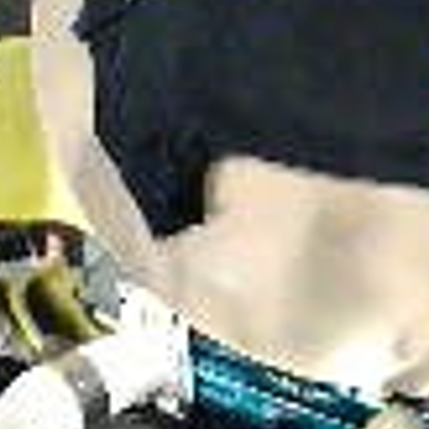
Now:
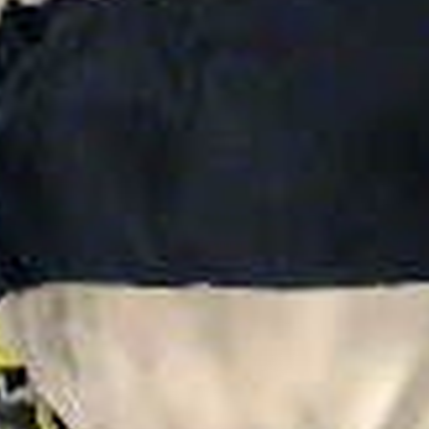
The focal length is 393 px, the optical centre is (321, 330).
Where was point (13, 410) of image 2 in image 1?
out of view
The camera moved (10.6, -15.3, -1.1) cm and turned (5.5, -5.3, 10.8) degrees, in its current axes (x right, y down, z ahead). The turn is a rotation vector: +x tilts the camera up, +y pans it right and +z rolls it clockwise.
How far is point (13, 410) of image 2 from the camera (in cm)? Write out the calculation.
In image 1: out of view, so can't triangulate
Estimated depth: about 132.9 cm
